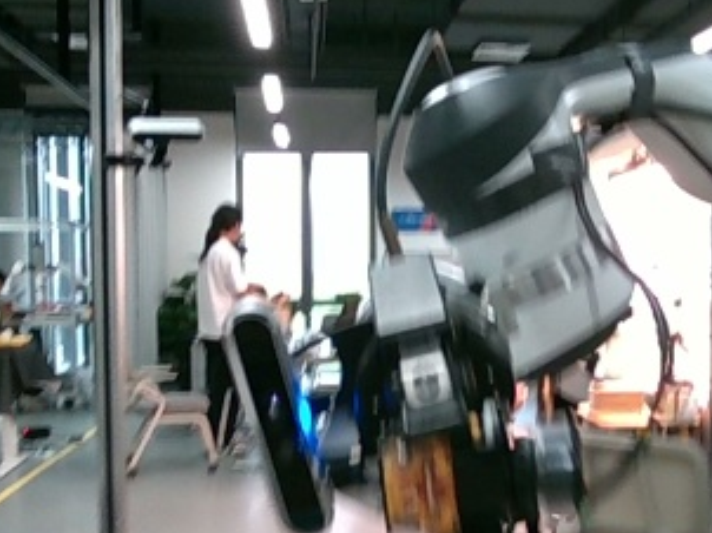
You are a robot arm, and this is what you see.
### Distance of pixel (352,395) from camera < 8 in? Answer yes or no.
No

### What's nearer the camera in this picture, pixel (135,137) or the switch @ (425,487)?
The switch @ (425,487)

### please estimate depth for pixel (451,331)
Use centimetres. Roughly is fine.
44 cm

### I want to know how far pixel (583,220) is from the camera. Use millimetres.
505 mm

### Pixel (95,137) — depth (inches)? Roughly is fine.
59 in

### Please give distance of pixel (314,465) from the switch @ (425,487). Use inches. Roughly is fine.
2 in

